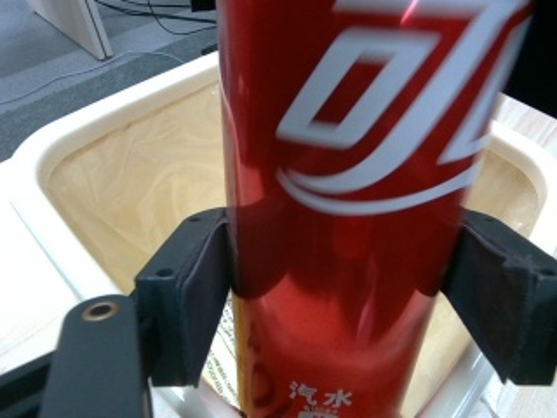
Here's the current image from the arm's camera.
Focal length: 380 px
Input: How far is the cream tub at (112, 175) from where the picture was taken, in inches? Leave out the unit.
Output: 6.5
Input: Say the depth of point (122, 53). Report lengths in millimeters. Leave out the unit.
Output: 1518
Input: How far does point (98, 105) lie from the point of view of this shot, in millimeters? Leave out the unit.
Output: 148
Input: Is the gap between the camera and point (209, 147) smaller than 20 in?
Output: yes
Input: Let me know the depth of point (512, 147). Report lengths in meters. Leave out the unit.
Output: 0.147
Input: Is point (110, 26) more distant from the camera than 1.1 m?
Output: yes
